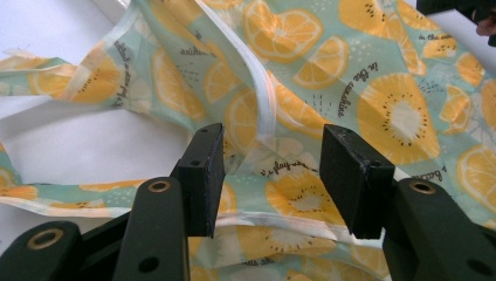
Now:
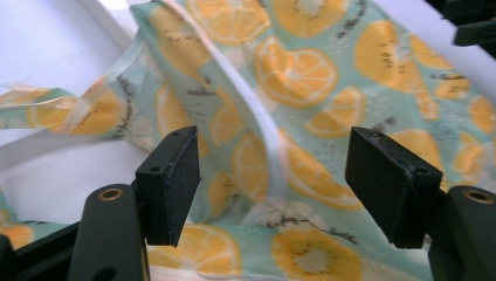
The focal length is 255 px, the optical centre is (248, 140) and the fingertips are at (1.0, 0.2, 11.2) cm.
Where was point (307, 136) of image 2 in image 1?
[296, 89]
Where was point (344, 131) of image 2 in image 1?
[330, 81]
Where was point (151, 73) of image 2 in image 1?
[146, 39]
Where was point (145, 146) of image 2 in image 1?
[145, 112]
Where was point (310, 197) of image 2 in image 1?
[299, 131]
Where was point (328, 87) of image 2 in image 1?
[313, 39]
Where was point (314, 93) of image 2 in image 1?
[300, 45]
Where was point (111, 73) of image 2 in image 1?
[109, 38]
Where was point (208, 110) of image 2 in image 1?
[201, 69]
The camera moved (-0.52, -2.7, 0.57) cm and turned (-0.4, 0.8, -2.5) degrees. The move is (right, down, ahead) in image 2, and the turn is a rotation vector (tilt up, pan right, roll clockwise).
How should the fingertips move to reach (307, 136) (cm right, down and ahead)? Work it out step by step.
Same point in image 1: (296, 89)
Lens distortion: small
Without the rotation = (296, 89) rotated by (0.4, -0.8, 2.5) degrees = (295, 89)
Disparity in y = 89 - 136 = -47 px
Pixels from centre = 89 - 140 = -51 px
Depth = (focal length · move down - pixels from centre · move ahead) / disparity = (255 · (-2.7) - (-51) · 0.57) / (-47) = (-688.5 - (-29.07)) / (-47) = -659.43 / (-47) = 14.0 cm
Right of the camera = (x - centre x) · depth / focal length = (307 - 248) · 14.0 / 255 = 3.2 cm
Down from the camera = (y - centre y) · depth / focal length = (136 - 140) · 14.0 / 255 = -0.2 cm
From the fingertips = (right, down, depth) - fingertips = (3.2, -0.2, 14.0) - (1.0, 0.2, 11.2) = (2.2, -0.4, 2.8) cm
Would the fingertips close on that exact spot? no
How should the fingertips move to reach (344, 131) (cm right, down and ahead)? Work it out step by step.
Same point in image 1: (330, 81)
Lens distortion: small
Without the rotation = (330, 81) rotated by (0.4, -0.8, 2.5) degrees = (329, 83)
Disparity in y = 83 - 131 = -48 px
Pixels from centre = 83 - 140 = -57 px
Depth = (focal length · move down - pixels from centre · move ahead) / disparity = (255 · (-2.7) - (-57) · 0.57) / (-48) = (-688.5 - (-32.49)) / (-48) = -656.01 / (-48) = 13.7 cm
Right of the camera = (x - centre x) · depth / focal length = (344 - 248) · 13.7 / 255 = 5.2 cm
Down from the camera = (y - centre y) · depth / focal length = (131 - 140) · 13.7 / 255 = -0.5 cm
From the fingertips = (right, down, depth) - fingertips = (5.2, -0.5, 13.7) - (1.0, 0.2, 11.2) = (4.2, -0.7, 2.5) cm
Would the fingertips close on that exact spot? no
